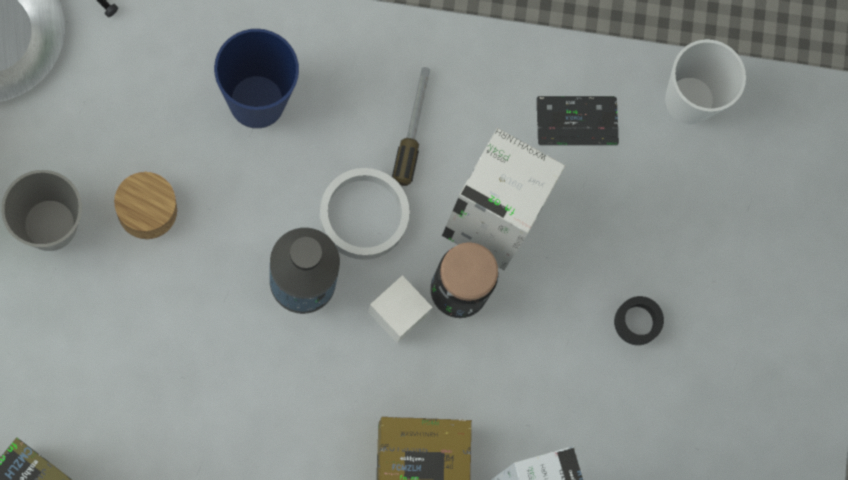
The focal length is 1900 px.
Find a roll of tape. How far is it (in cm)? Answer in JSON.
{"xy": [377, 179], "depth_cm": 195.7}
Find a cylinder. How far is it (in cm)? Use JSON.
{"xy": [145, 205], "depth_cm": 190.7}
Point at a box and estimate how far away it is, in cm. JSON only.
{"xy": [503, 197], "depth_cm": 179.0}
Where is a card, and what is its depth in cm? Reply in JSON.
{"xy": [577, 121], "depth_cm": 200.4}
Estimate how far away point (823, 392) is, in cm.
196.5
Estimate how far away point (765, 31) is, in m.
2.785
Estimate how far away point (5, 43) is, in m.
1.967
